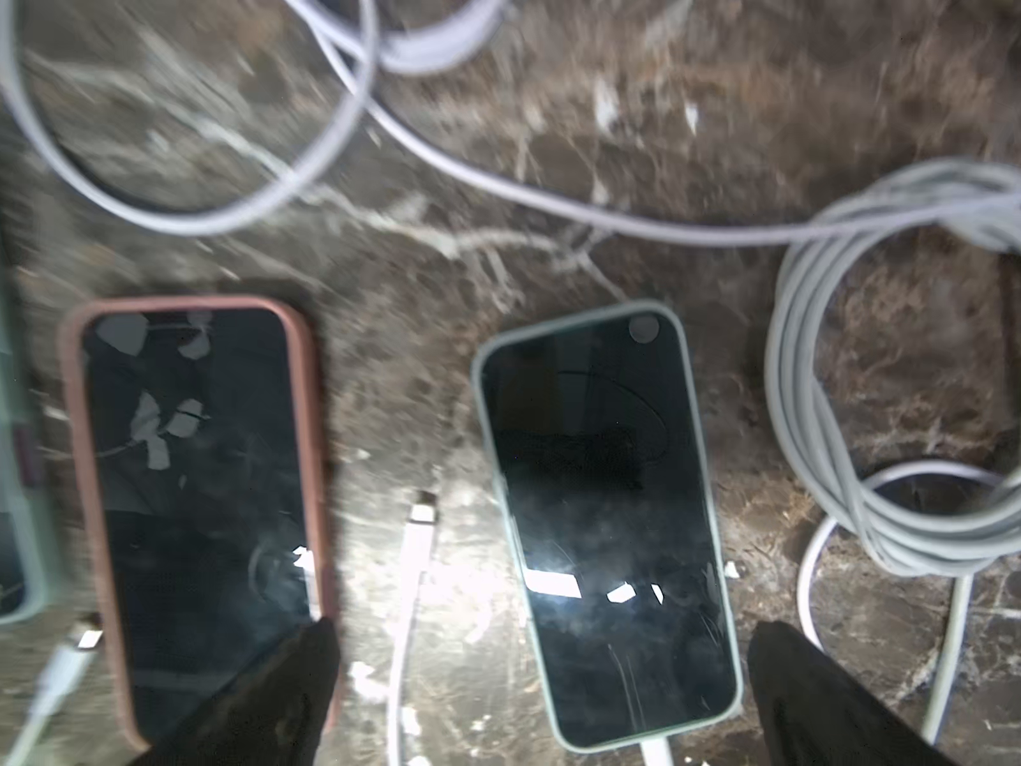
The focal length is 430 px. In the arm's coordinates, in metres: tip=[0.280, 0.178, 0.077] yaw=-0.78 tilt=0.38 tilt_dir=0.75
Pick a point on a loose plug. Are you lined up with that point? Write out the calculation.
Loose plug: at (419, 525)
Going straight down, the gripper lands at: (537, 532)
Offset right in the image ≈ -0.042 m
Offset up in the image ≈ 0.000 m
Image right, in the arm's axes = (cos(yaw), sin(yaw)) = (cos(-0.78), sin(-0.78)) = (0.711, -0.703)
Image up, in the arm's axes = (-sin(yaw), cos(yaw)) = (0.703, 0.711)
Move = offset right × image right + offset up × image up = -0.042 × (0.711, -0.703) + 0.000 × (0.703, 0.711) = (-0.030, 0.030) m
Goal = tip + move = (0.280, 0.178) + (-0.030, 0.030) = (0.250, 0.208) m
Length of the move = √((-0.030)² + 0.030²) = 0.042 m
Lined up (within 0.02 m)? 0.042 ≥ 0.02, so no
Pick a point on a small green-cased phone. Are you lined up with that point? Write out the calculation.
Small green-cased phone: at (607, 516)
Going straight down, the gripper lands at: (537, 532)
Offset right in the image ≈ 0.024 m
Offset up in the image ≈ 0.006 m
Image right, in the arm's axes = (cos(yaw), sin(yaw)) = (cos(-0.78), sin(-0.78)) = (0.711, -0.703)
Image up, in the arm's axes = (-sin(yaw), cos(yaw)) = (0.703, 0.711)
Move = offset right × image right + offset up × image up = 0.024 × (0.711, -0.703) + 0.006 × (0.703, 0.711) = (0.021, -0.013) m
Goal = tip + move = (0.280, 0.178) + (0.021, -0.013) = (0.301, 0.165) m
Length of the move = √(0.021² + (-0.013)²) = 0.025 m
Lined up (within 0.02 m)? 0.025 ≥ 0.02, so no
